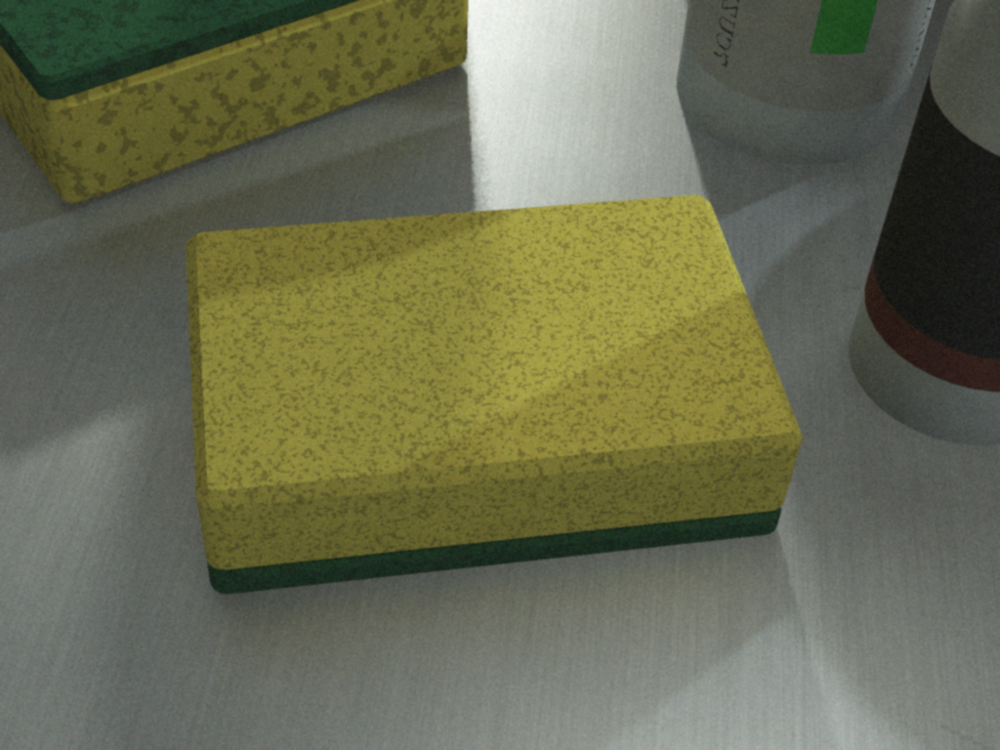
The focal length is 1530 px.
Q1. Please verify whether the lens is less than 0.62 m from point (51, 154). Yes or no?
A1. Yes.

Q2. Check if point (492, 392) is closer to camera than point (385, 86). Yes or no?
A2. Yes.

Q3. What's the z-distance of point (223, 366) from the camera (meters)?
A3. Roughly 0.257 m.

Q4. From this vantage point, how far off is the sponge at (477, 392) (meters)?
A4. Roughly 0.255 m.

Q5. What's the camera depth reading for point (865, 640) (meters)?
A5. Roughly 0.257 m.

